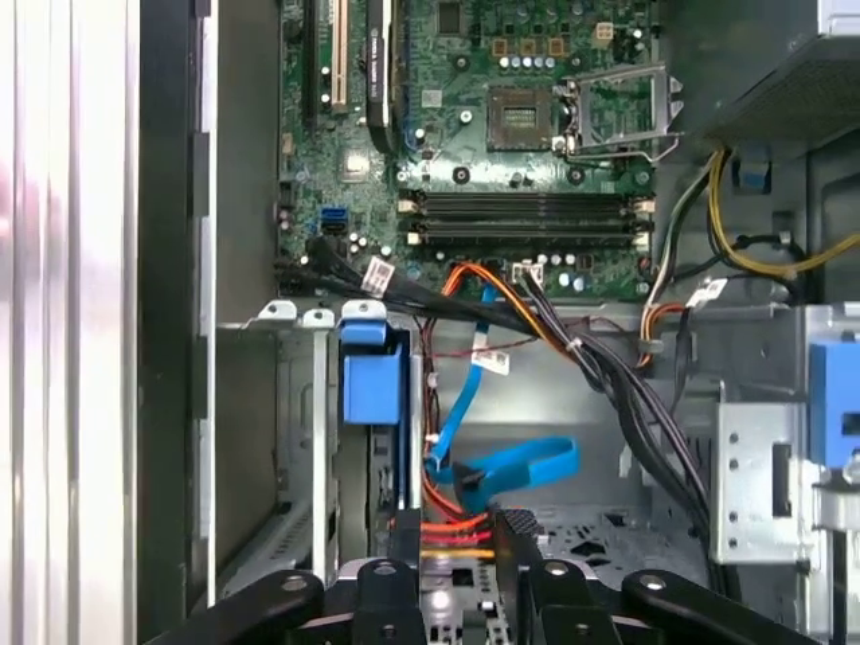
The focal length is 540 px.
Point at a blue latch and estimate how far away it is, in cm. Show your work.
Location: (835, 362)
Endpoints: (834, 341), (834, 466)
Size in the image = 466 - 341 = 125 px
Physical size ≈ 4.5 cm
Depth = focal length × physical size / size in the image = 540 × 4.5 / 125 = 19.4 cm
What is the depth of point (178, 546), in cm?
19.3
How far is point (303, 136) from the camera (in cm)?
35.0
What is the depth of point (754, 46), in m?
0.246
